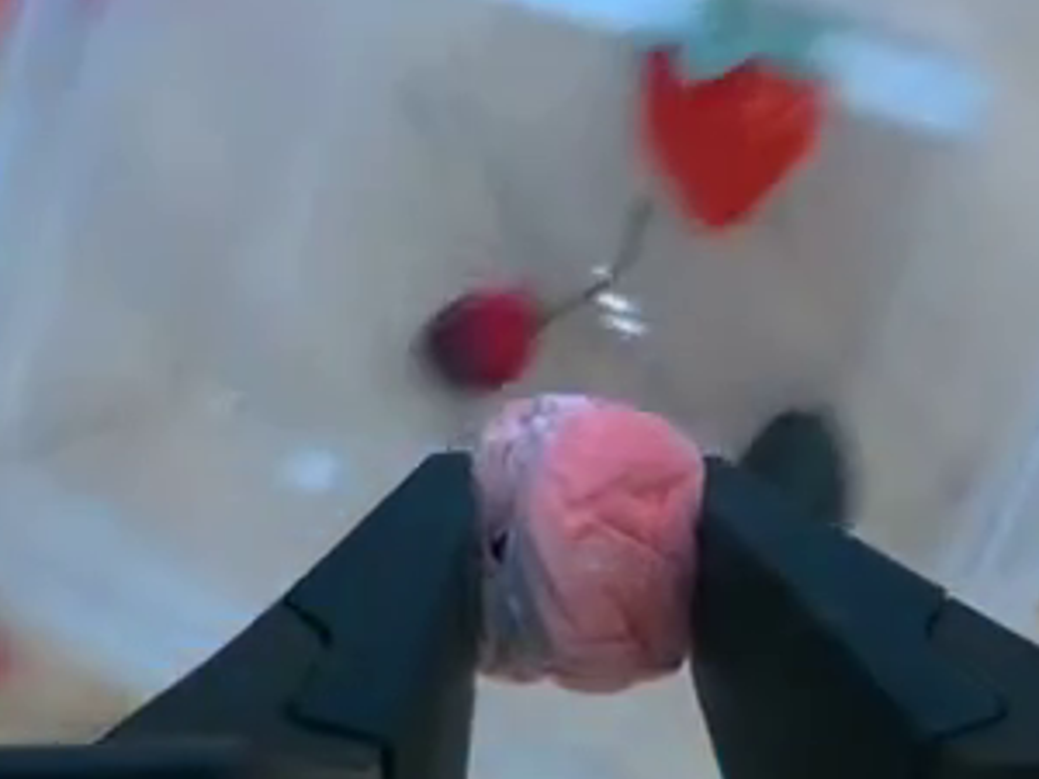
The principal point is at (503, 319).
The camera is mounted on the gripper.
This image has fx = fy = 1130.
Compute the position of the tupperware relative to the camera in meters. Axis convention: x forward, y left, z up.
(0.258, 0.075, 0.024)
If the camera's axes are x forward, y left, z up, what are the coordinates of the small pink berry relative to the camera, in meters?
(0.087, -0.007, -0.017)
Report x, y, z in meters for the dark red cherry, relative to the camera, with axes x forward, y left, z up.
(0.221, 0.003, -0.003)
